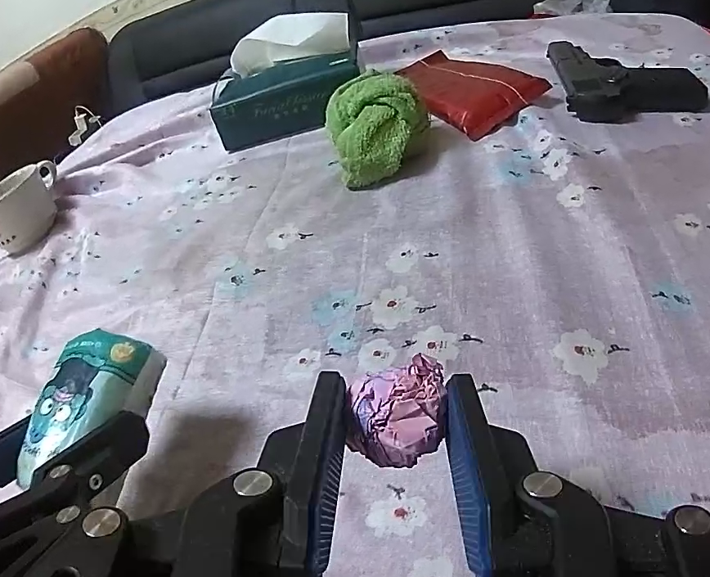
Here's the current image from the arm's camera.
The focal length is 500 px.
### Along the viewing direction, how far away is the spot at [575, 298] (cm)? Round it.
About 21 cm.

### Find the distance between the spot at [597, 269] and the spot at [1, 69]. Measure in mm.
About 2786 mm.

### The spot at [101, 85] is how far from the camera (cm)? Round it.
About 164 cm.

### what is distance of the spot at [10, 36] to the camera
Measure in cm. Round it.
About 178 cm.

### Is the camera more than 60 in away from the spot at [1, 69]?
Yes.

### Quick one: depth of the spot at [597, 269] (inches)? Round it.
About 9 in.

